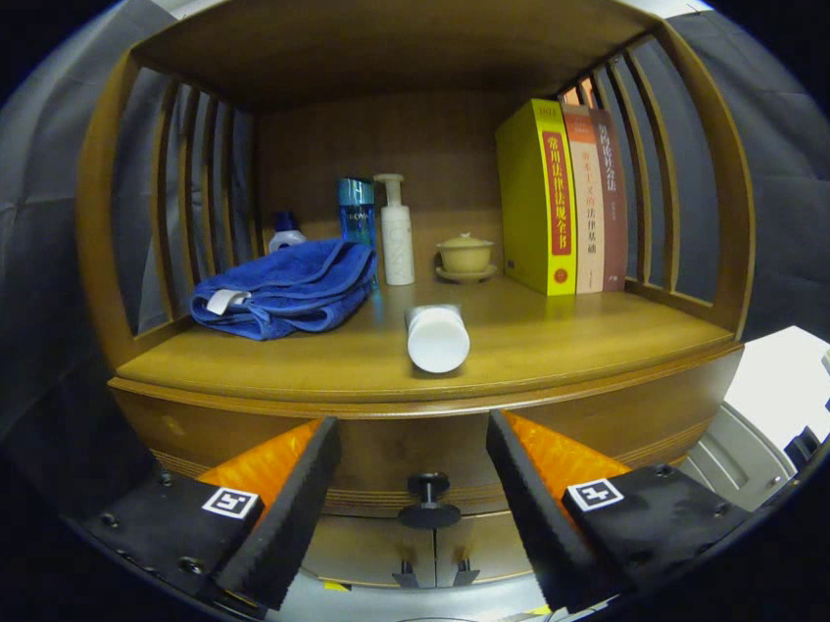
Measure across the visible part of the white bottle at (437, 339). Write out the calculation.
True size ~ 3.6 cm
Opposite edges: (407, 339), (469, 339)
Size in the image = 469 - 407 = 62 px
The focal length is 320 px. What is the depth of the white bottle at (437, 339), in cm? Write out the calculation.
Depth = focal length * true size / size in the image = 320 * 3.6 / 62 = 18.6 cm
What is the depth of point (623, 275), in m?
0.340
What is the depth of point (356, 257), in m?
0.342
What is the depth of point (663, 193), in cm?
24.1
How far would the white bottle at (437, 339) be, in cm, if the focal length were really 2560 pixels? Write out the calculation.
Depth = focal length * true size / size in the image = 2560 * 3.6 / 62 = 148.6 cm
